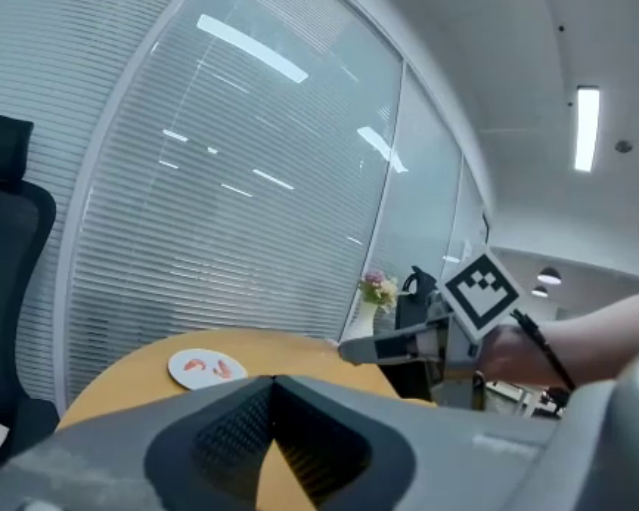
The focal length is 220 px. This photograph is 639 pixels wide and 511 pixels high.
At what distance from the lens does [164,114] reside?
17.57 inches

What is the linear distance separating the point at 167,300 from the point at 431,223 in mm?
1568

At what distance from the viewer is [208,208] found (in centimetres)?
57.3

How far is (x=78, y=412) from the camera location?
134mm

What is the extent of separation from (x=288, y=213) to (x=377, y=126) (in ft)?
2.154

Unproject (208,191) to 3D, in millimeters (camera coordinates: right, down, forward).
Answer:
(-307, -188, 565)

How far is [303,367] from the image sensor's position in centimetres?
54.6

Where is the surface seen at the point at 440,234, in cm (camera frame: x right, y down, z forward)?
(90.0, -15.7, 162.7)

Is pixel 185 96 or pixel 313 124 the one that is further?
pixel 313 124

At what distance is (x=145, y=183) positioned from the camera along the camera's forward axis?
1.471ft

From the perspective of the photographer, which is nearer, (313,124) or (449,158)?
(313,124)

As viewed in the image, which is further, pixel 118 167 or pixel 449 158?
pixel 449 158

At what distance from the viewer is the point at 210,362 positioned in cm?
38.2

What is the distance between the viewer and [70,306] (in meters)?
0.341

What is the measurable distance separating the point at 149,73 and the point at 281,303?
84.6 centimetres

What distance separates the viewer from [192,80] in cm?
47.3

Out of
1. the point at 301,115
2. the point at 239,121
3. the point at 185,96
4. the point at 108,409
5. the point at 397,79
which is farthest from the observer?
the point at 397,79

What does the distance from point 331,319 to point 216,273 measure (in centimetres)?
56.0

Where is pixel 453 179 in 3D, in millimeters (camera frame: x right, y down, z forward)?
(1113, -607, 1727)

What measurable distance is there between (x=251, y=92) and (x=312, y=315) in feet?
2.762

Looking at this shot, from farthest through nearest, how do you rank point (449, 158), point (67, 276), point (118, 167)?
point (449, 158) > point (118, 167) > point (67, 276)

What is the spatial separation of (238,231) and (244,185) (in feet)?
0.471

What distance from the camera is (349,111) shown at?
87.3 centimetres
